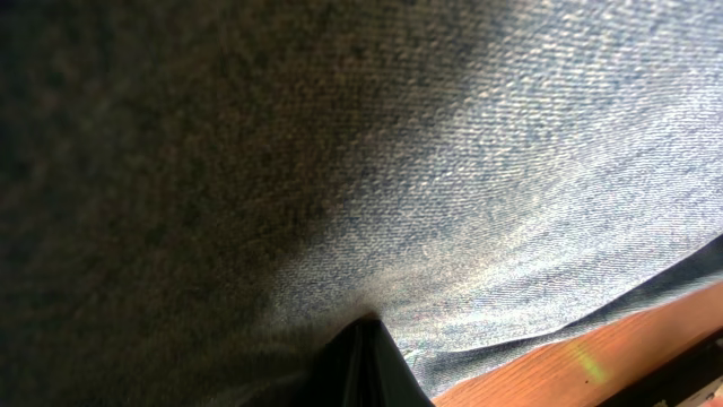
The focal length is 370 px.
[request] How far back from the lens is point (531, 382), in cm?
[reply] Around 22.5 cm.
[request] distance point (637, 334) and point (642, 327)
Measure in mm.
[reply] Around 7 mm.
